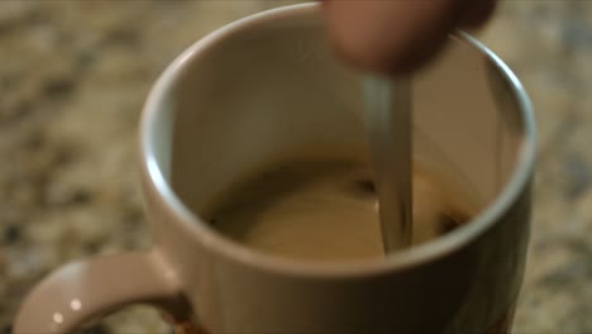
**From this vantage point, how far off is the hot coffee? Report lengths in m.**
0.36 meters

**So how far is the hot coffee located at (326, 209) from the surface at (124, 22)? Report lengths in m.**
0.15 meters

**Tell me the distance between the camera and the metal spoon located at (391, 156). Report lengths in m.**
0.29 meters

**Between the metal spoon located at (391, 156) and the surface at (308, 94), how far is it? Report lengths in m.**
0.05 meters

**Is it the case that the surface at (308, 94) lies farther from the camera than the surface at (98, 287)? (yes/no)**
yes

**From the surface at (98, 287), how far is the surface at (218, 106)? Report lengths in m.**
0.07 meters

